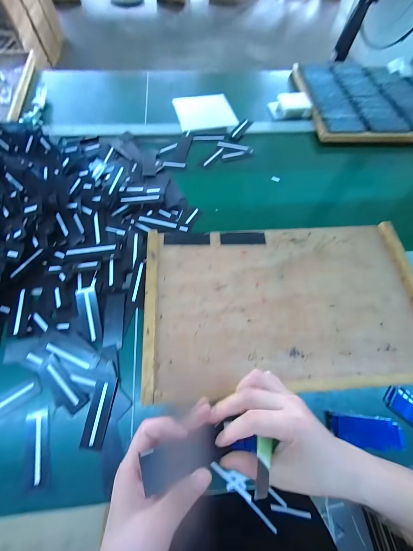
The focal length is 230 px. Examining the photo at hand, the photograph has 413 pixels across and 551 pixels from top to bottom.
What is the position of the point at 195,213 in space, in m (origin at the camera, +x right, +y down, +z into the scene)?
(-0.025, -0.136, 0.506)

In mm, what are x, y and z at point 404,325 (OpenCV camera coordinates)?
(343, 88, 402)

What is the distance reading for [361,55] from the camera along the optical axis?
0.941m

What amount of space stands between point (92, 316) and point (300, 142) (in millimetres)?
662

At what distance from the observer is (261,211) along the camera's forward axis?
1.698 ft

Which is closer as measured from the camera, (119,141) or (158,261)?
(158,261)

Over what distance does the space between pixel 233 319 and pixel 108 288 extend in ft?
0.729

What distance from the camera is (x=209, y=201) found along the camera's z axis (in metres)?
0.527

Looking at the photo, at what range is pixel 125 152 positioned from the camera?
1.869 ft

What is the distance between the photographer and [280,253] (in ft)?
1.500

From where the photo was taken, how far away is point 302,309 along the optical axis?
41.1cm

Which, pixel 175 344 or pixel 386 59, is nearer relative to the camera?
pixel 175 344

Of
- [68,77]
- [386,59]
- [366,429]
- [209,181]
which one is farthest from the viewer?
[386,59]

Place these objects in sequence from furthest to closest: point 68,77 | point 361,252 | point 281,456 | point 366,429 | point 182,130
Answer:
1. point 68,77
2. point 182,130
3. point 361,252
4. point 366,429
5. point 281,456

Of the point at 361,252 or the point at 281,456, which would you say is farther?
the point at 361,252

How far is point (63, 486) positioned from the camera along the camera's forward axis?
0.302 metres

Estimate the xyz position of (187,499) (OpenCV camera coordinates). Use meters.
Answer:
(-0.016, 0.185, 0.191)

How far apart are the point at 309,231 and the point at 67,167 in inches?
19.58

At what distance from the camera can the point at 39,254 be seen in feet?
1.316

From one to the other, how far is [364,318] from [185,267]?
1.091 feet

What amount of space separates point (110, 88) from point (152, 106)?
0.170 m

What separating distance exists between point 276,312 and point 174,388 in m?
0.210

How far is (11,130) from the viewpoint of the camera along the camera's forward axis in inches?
17.78
